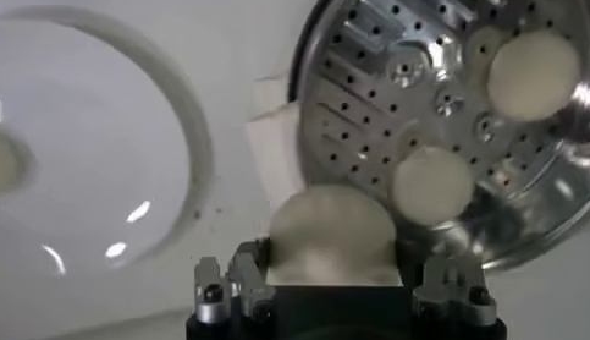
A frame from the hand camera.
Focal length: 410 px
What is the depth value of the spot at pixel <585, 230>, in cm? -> 63.4cm.
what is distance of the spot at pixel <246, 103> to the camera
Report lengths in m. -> 0.498m.
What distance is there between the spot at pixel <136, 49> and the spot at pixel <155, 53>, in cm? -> 2.1cm.
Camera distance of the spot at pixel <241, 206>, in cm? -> 55.2cm.
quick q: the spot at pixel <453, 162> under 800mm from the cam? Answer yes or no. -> Yes.
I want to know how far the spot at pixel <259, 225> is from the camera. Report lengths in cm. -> 56.7cm.
